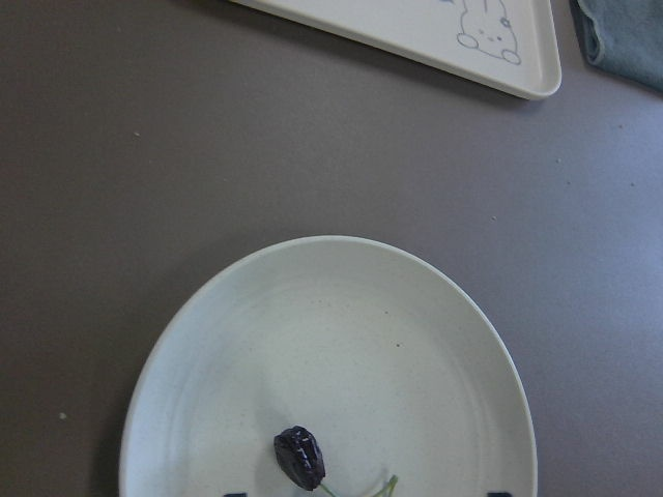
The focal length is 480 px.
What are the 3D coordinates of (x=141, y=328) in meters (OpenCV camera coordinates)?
(-0.090, 0.037, 0.227)

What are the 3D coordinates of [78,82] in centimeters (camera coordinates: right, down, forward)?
(-13.1, -8.7, 24.8)

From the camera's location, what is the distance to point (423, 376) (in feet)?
0.872

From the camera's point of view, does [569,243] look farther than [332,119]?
Yes

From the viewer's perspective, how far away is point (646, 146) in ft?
1.407

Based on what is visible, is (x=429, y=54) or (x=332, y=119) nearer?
(x=332, y=119)

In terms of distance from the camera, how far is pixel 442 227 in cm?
31.0

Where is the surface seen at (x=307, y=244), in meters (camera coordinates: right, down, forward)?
(-0.012, -0.003, 0.241)

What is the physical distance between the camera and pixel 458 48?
0.367m

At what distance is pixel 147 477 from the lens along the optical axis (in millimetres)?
196

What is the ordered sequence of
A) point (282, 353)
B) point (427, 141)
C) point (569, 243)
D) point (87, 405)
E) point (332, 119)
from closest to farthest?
point (87, 405)
point (282, 353)
point (332, 119)
point (427, 141)
point (569, 243)

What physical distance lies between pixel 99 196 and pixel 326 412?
0.512 ft

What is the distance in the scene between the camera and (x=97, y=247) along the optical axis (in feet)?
0.752

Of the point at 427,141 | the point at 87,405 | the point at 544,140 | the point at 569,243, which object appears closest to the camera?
the point at 87,405

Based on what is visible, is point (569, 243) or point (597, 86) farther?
point (597, 86)

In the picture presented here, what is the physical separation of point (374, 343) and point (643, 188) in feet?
0.991

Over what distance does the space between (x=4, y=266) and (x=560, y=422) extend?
0.320m

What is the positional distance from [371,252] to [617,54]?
0.357 metres

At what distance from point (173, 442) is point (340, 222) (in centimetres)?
14.5

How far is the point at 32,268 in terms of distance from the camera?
216mm

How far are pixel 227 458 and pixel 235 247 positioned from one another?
0.338ft

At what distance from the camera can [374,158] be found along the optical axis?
306 millimetres

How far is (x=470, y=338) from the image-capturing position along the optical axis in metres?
0.265
